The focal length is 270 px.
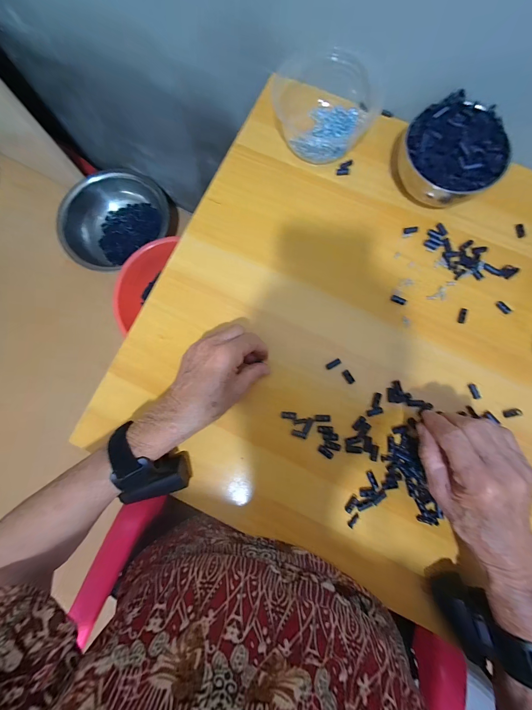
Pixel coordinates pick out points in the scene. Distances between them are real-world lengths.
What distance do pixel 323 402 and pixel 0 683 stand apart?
0.324 metres

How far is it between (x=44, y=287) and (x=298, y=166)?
1226 millimetres

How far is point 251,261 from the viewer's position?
0.358 meters

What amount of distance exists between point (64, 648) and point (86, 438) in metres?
0.188

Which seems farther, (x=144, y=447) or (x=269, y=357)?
(x=269, y=357)

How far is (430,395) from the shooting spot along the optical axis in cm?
33.2

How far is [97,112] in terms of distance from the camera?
654 mm

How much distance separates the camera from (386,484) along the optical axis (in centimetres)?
31.7

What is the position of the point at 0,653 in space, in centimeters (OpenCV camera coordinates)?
(-17.7, 19.8, 17.9)

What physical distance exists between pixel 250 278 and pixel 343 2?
0.556 m

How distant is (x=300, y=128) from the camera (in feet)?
1.259

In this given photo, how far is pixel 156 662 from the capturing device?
0.194m

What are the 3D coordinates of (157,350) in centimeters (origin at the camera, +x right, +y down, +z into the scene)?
(-14.1, -0.6, 34.9)

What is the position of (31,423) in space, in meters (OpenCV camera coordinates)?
(-0.952, 0.277, 1.095)

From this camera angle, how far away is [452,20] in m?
0.444

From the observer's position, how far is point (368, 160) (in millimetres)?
383

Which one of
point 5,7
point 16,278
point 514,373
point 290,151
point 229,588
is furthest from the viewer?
point 16,278

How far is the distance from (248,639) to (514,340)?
43.0cm

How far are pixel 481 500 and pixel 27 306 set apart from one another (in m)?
1.501

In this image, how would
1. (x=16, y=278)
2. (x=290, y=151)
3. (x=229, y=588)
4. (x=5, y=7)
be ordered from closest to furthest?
1. (x=229, y=588)
2. (x=290, y=151)
3. (x=5, y=7)
4. (x=16, y=278)

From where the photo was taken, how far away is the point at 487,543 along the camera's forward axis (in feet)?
0.763

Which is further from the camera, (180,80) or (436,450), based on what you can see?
(180,80)

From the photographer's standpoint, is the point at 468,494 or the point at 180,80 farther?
the point at 180,80
